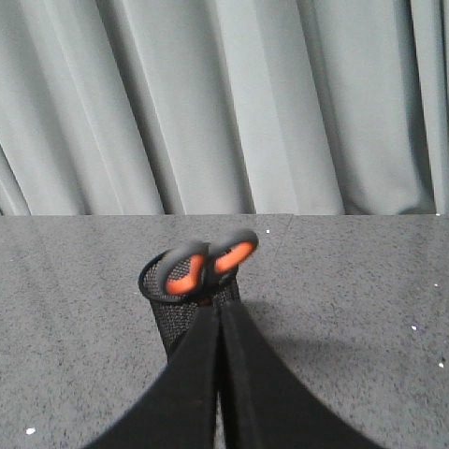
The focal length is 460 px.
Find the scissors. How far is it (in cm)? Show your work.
Pixel: (196, 267)
Opposite edges: (159, 283), (257, 241)
Apparent size = √((257 − 159)² + (283 − 241)²) = 107 px
Real size ≈ 7.9 cm
Depth = focal length × real size ÷ apparent size = 460 × 7.9 ÷ 107 = 34.0 cm
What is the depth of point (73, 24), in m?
0.617
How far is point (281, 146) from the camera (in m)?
0.616
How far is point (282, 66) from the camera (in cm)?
56.5
